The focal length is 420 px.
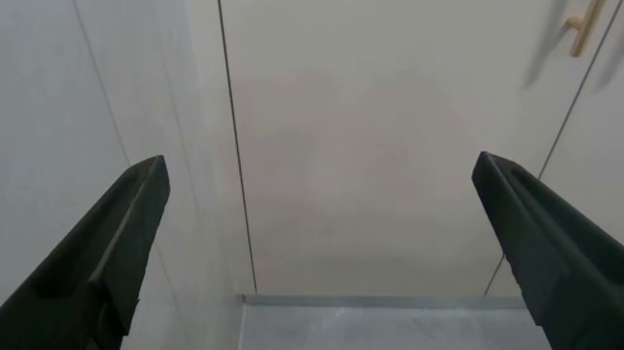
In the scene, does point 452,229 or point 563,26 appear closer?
point 563,26

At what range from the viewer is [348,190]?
0.53 m

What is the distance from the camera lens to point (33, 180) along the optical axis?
18.5 centimetres

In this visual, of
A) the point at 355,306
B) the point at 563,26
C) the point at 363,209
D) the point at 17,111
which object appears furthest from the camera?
the point at 355,306

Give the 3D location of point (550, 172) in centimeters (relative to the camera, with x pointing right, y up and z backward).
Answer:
(28.3, 0.3, -50.4)

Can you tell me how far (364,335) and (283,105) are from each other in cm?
49.5

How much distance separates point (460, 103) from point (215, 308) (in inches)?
15.68

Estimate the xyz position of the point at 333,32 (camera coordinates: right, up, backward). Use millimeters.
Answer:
(19, 134, -397)

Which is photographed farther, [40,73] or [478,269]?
[478,269]

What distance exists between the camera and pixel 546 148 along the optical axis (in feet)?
1.58

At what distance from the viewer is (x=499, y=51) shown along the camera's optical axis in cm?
41.2

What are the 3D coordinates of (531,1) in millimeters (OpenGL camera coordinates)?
(197, 155, -384)

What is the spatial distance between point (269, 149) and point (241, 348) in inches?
16.63

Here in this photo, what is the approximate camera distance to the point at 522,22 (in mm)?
395

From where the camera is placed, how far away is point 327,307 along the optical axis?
785 millimetres

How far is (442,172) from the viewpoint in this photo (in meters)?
0.50

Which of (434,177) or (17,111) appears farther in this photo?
(434,177)

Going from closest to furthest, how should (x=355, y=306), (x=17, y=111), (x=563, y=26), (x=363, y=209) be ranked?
(x=17, y=111) → (x=563, y=26) → (x=363, y=209) → (x=355, y=306)

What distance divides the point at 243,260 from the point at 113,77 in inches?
16.85

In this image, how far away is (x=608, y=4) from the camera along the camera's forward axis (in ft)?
1.27

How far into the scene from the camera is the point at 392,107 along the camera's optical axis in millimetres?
448

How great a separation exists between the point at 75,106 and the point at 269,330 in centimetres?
62.2
